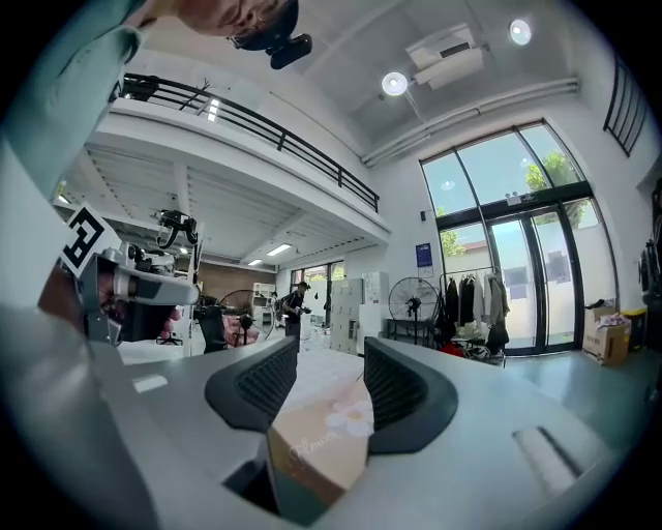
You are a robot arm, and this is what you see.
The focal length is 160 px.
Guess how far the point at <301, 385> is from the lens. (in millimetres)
526 millimetres.
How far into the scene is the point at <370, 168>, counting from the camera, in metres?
4.12 metres.
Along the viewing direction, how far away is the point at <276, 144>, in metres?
2.01 metres.
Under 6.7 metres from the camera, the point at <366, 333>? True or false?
True.
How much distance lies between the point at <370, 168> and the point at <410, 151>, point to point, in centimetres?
123 centimetres.
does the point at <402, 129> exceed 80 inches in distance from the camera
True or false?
True.
